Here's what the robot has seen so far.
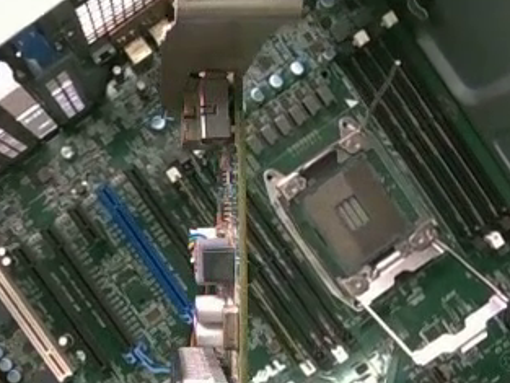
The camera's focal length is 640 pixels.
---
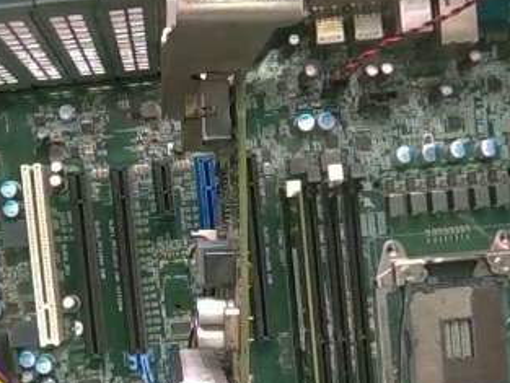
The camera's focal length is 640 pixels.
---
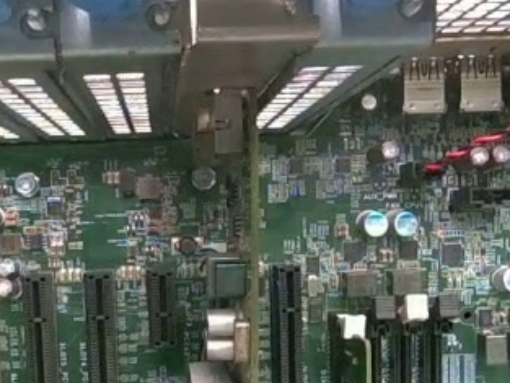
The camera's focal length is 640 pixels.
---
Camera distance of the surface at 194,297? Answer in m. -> 0.213 m.
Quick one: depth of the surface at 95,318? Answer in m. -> 0.201 m.
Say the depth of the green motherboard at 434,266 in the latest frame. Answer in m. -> 0.225 m.
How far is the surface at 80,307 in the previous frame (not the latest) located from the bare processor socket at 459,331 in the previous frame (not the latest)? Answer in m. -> 0.187 m.
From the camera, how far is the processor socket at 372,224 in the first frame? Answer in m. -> 0.405 m.
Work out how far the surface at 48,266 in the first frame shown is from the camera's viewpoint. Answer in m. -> 0.376 m.
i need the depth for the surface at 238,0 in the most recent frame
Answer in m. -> 0.109 m.
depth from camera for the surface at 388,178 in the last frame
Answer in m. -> 0.223 m.
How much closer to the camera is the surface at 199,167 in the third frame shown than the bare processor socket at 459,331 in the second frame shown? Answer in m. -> 0.110 m.
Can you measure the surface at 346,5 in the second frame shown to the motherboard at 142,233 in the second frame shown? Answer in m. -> 0.143 m.
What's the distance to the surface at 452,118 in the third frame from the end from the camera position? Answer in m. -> 0.418 m.
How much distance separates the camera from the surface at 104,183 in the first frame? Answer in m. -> 0.383 m.
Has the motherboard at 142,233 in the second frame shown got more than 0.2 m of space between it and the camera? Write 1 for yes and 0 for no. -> 1
